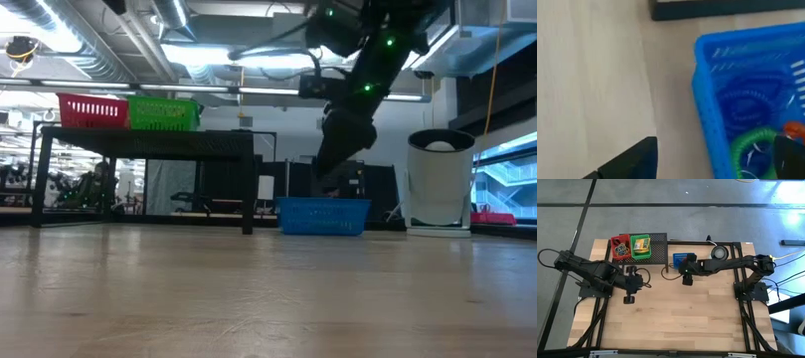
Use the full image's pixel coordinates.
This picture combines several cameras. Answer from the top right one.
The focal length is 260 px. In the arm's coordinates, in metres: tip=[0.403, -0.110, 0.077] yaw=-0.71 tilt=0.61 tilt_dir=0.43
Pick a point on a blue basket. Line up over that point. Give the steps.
Blue basket: pixel (776, 80)
Where the gripper would land: (674, 150)
Gap right in the picture ≈ 0.081 m
Gap up in the picture ≈ 0.056 m
Picture right, in the arm's axes = (cos(yaw), sin(yaw)) = (cos(-0.71), sin(-0.71)) = (0.758, -0.652)
Picture up, in the arm's axes = (-sin(yaw), cos(yaw)) = (0.652, 0.758)
Move = gap right × picture right + gap up × picture up = 0.081 × (0.758, -0.652) + 0.056 × (0.652, 0.758) = (0.098, -0.010) m
Target = tip + move = (0.403, -0.110) + (0.098, -0.010) = (0.501, -0.120) m
Length of the move = √(0.098² + (-0.010)²) = 0.099 m
Lined up before the move (within 0.02 m)? 0.099 ≥ 0.02, so no
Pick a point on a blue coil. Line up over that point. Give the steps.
Blue coil: pixel (748, 100)
Where the gripper would land: (674, 150)
Gap right in the picture ≈ 0.053 m
Gap up in the picture ≈ 0.038 m
Picture right, in the arm's axes = (cos(yaw), sin(yaw)) = (cos(-0.71), sin(-0.71)) = (0.758, -0.652)
Picture up, in the arm's axes = (-sin(yaw), cos(yaw)) = (0.652, 0.758)
Move = gap right × picture right + gap up × picture up = 0.053 × (0.758, -0.652) + 0.038 × (0.652, 0.758) = (0.065, -0.006) m
Target = tip + move = (0.403, -0.110) + (0.065, -0.006) = (0.468, -0.116) m
Length of the move = √(0.065² + (-0.006)²) = 0.065 m
Lined up before the move (within 0.02 m)? 0.065 ≥ 0.02, so no
